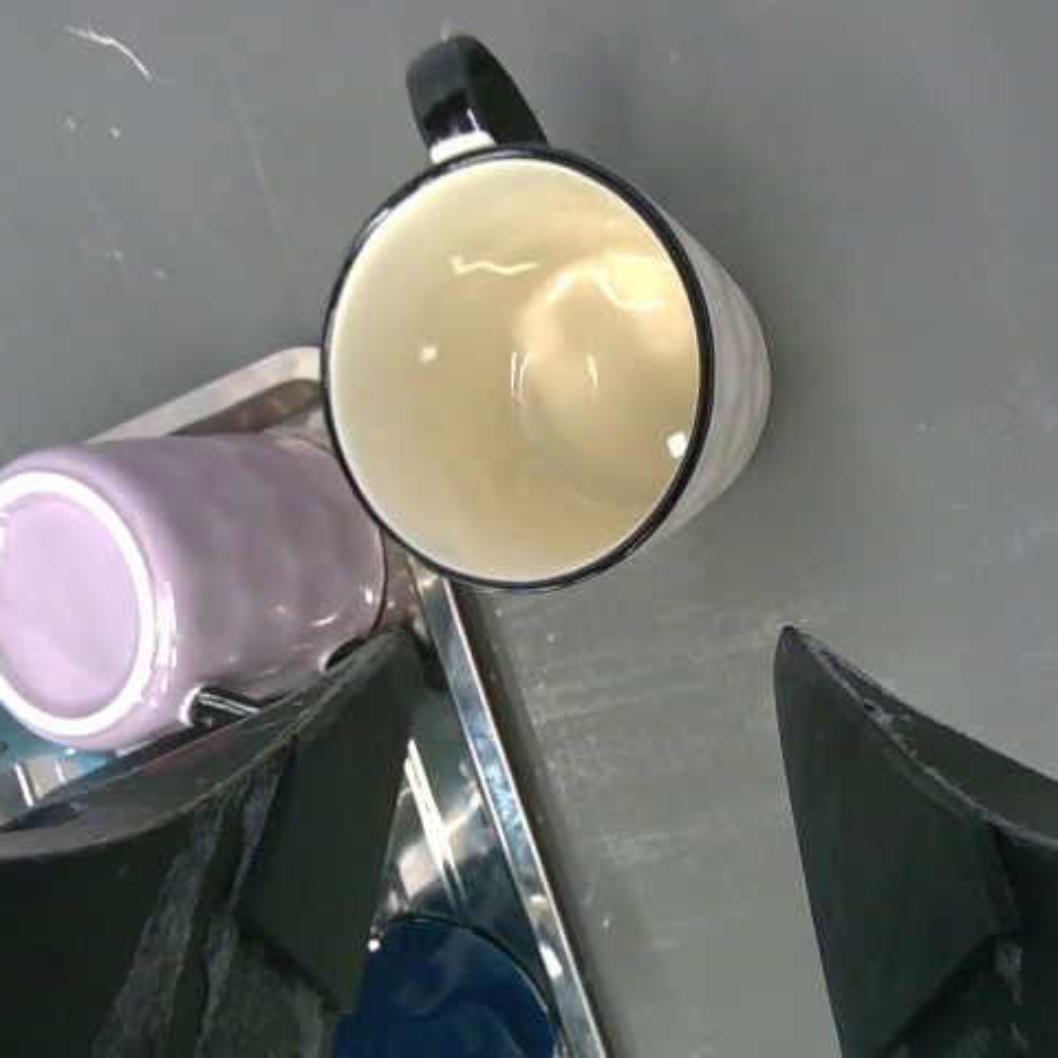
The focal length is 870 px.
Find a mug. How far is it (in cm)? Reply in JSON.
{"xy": [545, 364], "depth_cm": 25.5}
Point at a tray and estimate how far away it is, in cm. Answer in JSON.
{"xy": [468, 865], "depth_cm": 29.7}
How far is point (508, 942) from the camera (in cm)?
29.7
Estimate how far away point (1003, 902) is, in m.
0.066
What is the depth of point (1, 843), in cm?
6.3
